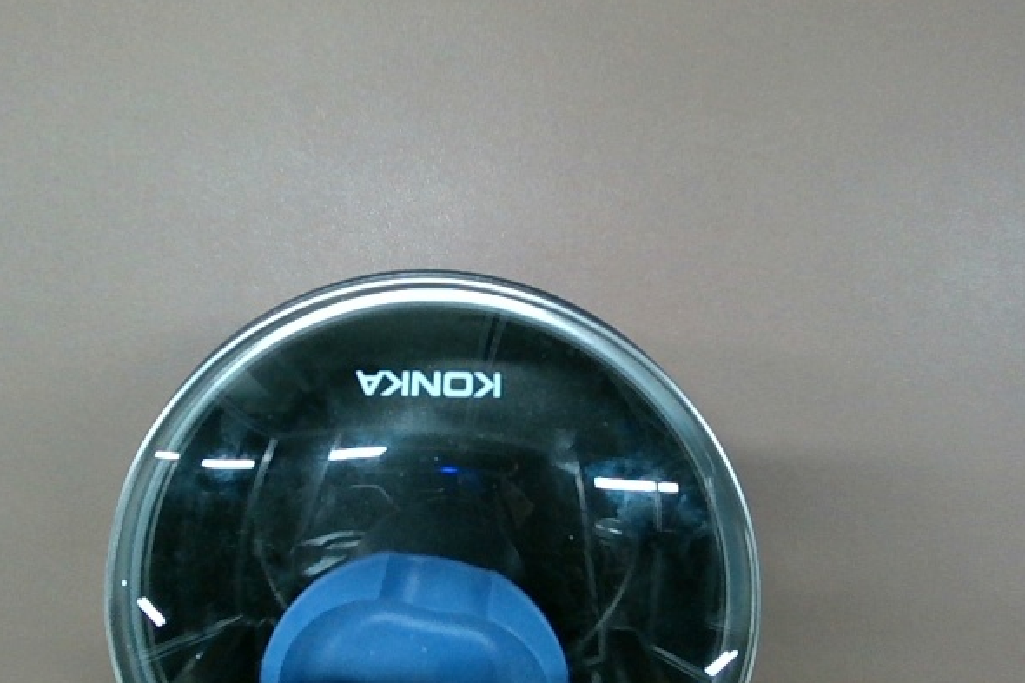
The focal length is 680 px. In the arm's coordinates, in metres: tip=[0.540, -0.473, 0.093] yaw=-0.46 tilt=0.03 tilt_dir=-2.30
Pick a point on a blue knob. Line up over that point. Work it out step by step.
Blue knob: pixel (414, 663)
Where the gripper would land: (432, 647)
Offset right in the picture ≈ 0.000 m
Offset up in the picture ≈ 0.014 m (measured in the arm's xy plane; from this camera angle, the point appears below the landing spot)
Picture right, in the arm's axes = (cos(yaw), sin(yaw)) = (cos(-0.46), sin(-0.46)) = (0.896, -0.444)
Picture up, in the arm's axes = (-sin(yaw), cos(yaw)) = (0.444, 0.896)
Move = offset right · picture right + offset up · picture up = 0.000 · (0.896, -0.444) + 0.014 · (0.444, 0.896) = (0.006, 0.013) m
Goal = tip + move = (0.540, -0.473) + (0.006, 0.013) = (0.546, -0.460) m
Distance to move = √(0.006² + 0.013²) = 0.014 m
Lined up before the move (within 0.02 m)? 0.014 < 0.02, so yes
